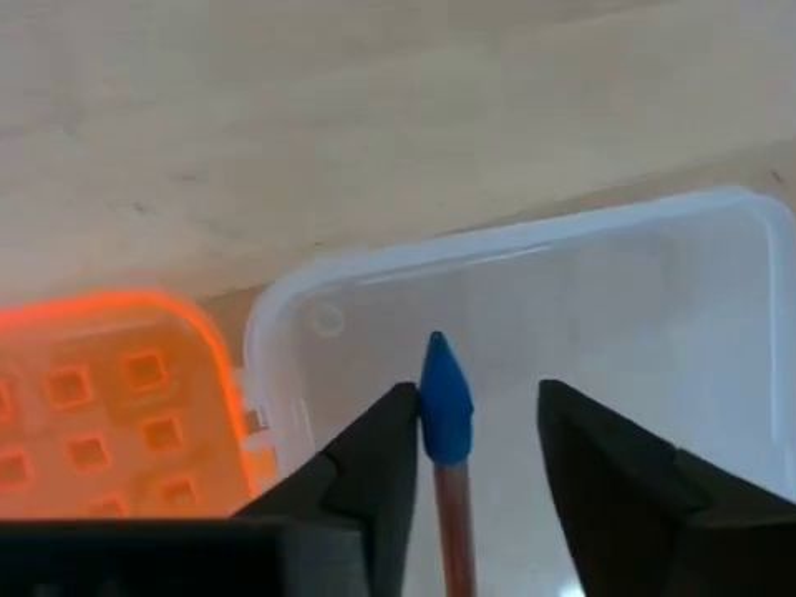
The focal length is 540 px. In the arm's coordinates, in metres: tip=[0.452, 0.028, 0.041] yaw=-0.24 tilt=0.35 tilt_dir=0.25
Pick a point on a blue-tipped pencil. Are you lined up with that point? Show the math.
Blue-tipped pencil: pixel (445, 388)
Where the gripper would land: (423, 352)
Gap right in the image ~ -0.009 m (measured parallel to the ground, though from here the point appears right of the landing spot)
Gap up in the image ~ 0.005 m (measured parallel to the ground, though from here the point appears below the landing spot)
Image right, in the arm's axes = (cos(yaw), sin(yaw)) = (cos(-0.24), sin(-0.24)) = (0.971, -0.238)
Image up, in the arm's axes = (-sin(yaw), cos(yaw)) = (0.238, 0.971)
Move = gap right * image right + gap up * image up = -0.009 * (0.971, -0.238) + 0.005 * (0.238, 0.971) = (-0.008, 0.007) m
Goal = tip + move = (0.452, 0.028) + (-0.008, 0.007) = (0.444, 0.035) m
Length of the move = sqrt((-0.008)**2 + 0.007**2) = 0.011 m
Lined up (within 0.02 m)? 0.011 < 0.02, so yes
